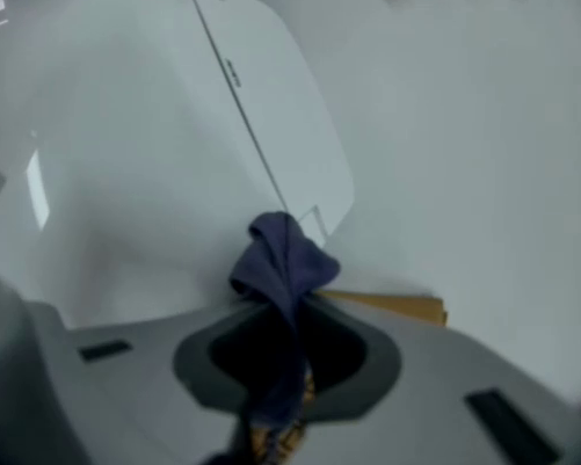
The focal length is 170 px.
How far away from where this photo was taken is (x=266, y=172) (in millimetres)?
151

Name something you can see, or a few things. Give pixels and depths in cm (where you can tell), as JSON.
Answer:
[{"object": "cloth", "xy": [283, 264], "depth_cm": 11.8}, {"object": "lid", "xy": [123, 138]}]

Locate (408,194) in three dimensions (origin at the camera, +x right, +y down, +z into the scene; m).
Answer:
(0.277, -0.083, 0.357)

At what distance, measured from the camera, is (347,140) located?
0.370 metres

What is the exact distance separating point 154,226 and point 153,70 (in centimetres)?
11.5

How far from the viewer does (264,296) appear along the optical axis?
0.344 feet

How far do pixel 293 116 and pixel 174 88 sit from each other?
0.450 ft

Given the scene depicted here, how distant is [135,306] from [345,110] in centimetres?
46.7

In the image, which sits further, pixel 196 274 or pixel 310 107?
pixel 310 107

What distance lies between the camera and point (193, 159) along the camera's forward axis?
0.340 ft

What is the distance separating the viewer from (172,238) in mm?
95

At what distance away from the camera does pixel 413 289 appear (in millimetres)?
461

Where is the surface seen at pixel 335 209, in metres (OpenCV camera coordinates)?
(0.063, -0.032, 0.239)

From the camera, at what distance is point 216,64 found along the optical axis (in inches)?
4.29

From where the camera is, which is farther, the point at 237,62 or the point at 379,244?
the point at 379,244

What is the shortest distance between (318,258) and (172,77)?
173mm

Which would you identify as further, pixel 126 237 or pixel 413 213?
pixel 413 213

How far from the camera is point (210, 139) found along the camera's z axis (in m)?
0.112
